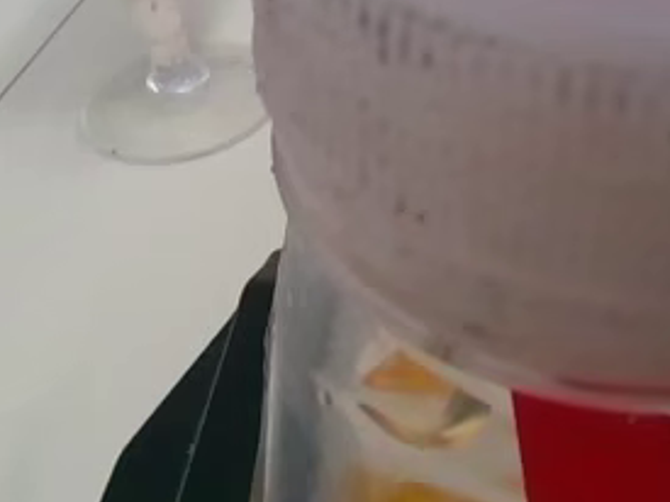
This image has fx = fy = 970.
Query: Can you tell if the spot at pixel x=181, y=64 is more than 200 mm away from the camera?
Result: Yep
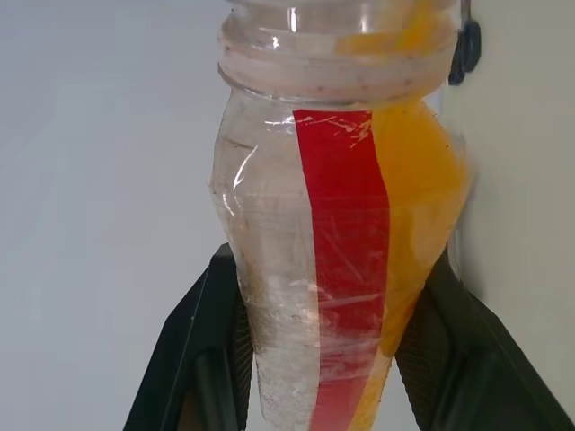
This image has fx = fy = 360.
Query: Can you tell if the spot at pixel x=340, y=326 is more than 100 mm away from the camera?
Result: Nope
